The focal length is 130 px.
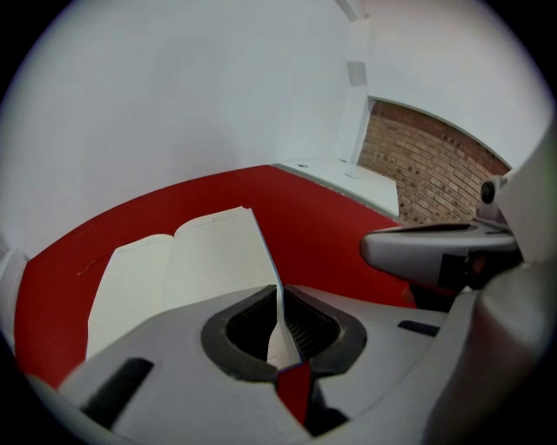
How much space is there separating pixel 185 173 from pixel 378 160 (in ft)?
4.89

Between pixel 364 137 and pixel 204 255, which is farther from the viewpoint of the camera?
pixel 364 137

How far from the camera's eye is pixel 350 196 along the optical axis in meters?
0.49

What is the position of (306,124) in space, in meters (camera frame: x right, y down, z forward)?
(0.164, -0.574, 0.657)

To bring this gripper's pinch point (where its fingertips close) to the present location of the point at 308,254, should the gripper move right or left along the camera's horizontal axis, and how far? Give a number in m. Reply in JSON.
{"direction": "right", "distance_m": 0.043}

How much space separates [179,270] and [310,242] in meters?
0.22

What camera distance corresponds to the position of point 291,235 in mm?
250

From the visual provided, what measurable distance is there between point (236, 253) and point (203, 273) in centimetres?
5.5

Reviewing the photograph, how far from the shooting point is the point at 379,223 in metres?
0.33

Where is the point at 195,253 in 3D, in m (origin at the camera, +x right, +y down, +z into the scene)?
(-0.126, 0.047, 0.176)

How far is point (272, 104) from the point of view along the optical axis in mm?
460

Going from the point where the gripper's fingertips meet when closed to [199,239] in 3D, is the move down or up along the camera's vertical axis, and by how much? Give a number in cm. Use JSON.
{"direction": "up", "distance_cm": 2.5}

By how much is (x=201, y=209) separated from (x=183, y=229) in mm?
77

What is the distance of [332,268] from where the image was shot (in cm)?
20.0

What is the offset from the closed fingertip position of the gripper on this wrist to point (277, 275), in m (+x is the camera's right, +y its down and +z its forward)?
(-0.010, 0.021, 0.064)

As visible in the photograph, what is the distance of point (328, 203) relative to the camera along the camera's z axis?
0.37 metres

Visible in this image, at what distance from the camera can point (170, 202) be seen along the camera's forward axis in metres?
0.28

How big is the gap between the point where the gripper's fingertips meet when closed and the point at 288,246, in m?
0.12

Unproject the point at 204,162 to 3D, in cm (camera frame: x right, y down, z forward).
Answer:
(-26.7, -21.6, 41.6)

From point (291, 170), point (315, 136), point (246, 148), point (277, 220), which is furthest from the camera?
point (315, 136)

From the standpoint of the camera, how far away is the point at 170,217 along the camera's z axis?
0.772 feet

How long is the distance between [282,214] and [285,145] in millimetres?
519

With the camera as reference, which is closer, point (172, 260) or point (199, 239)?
point (172, 260)

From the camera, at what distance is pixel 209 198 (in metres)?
0.31

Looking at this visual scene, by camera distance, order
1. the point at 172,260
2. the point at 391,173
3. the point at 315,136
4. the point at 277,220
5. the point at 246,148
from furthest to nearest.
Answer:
the point at 391,173, the point at 315,136, the point at 246,148, the point at 277,220, the point at 172,260

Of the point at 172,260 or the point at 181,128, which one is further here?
the point at 181,128

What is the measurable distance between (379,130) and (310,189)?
1.21 meters
